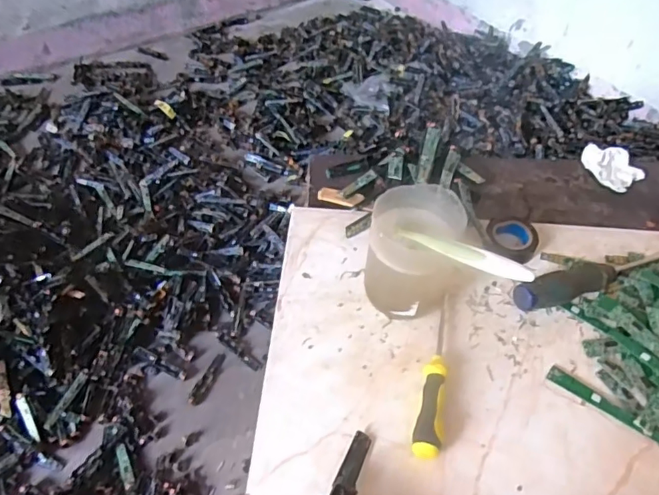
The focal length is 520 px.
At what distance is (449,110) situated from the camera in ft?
4.38

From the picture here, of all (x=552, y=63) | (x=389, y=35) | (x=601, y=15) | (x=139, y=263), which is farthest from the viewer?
(x=389, y=35)

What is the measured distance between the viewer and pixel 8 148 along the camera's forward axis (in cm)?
120.9

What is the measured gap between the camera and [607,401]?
1.392 feet

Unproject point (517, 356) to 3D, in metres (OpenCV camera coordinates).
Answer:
(0.163, 0.095, 0.450)

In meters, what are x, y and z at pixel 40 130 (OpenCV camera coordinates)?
(-0.700, -0.284, 1.257)

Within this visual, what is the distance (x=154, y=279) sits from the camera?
95.2 cm

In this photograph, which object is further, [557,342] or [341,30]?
[341,30]

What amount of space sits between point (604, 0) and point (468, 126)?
16.31 inches

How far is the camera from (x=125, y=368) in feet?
2.92

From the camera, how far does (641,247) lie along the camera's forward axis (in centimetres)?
53.2

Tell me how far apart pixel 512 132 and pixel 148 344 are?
92.8 cm

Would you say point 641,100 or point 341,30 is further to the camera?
point 341,30

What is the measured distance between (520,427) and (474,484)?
0.06 metres

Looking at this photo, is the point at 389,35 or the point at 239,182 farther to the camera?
the point at 389,35

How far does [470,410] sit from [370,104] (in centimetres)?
109.8

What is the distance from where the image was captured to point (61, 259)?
0.93 m

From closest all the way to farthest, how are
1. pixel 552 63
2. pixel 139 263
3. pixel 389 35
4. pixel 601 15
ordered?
pixel 139 263
pixel 601 15
pixel 552 63
pixel 389 35

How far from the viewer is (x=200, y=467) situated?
80.3 centimetres

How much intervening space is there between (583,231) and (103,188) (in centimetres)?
96.0

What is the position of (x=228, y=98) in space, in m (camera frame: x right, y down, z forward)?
(-0.268, -0.393, 1.373)

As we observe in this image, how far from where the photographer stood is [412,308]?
0.44m

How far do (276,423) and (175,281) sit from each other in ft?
1.98
